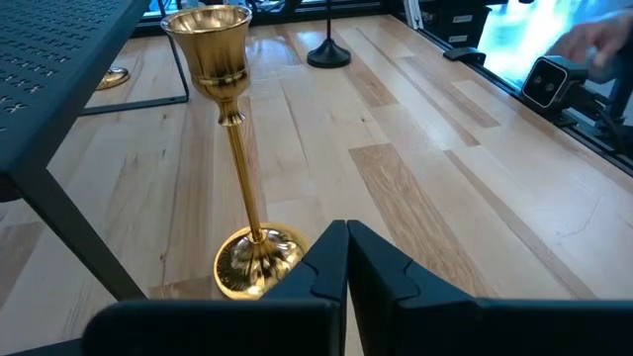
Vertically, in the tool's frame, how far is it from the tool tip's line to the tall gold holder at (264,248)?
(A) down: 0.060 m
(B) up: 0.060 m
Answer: A
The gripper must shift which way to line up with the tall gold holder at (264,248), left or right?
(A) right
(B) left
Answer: B
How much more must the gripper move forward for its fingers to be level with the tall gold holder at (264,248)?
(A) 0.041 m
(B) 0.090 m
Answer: B
